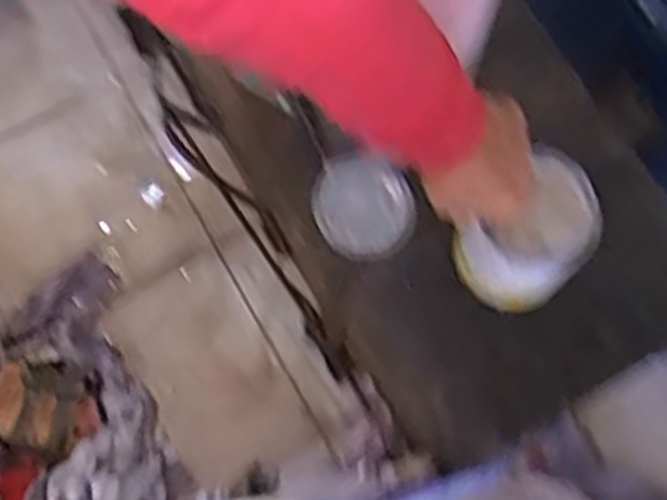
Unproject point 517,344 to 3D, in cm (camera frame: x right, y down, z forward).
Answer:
(16.8, 8.7, 82.8)

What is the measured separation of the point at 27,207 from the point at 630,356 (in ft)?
2.762

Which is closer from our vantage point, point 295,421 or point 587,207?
point 587,207

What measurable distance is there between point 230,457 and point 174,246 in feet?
1.000

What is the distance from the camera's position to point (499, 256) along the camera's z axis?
74.2 centimetres

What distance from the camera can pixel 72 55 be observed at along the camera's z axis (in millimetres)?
1306

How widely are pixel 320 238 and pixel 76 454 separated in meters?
0.421

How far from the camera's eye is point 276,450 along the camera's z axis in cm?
115.1

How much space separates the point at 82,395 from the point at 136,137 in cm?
37.7

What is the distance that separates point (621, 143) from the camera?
87.8cm

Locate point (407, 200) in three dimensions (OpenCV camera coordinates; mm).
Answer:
(68, -46, 848)

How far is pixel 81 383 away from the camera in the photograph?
1.132 m

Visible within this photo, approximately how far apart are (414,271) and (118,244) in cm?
56.0

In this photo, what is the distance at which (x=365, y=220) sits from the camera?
85.7 cm

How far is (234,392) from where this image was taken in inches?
46.48

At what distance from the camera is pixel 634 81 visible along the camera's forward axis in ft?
3.037

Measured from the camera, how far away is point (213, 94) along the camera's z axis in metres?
1.017

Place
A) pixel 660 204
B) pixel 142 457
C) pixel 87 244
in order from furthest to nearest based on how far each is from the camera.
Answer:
pixel 87 244 > pixel 142 457 > pixel 660 204

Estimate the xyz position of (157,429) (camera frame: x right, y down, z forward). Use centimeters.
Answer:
(-23.0, 23.4, 116.4)

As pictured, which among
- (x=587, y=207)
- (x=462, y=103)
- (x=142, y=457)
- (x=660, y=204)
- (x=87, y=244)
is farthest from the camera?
(x=87, y=244)

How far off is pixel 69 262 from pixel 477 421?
667mm

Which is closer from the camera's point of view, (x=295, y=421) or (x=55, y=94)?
(x=295, y=421)

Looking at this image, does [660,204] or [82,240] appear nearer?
[660,204]
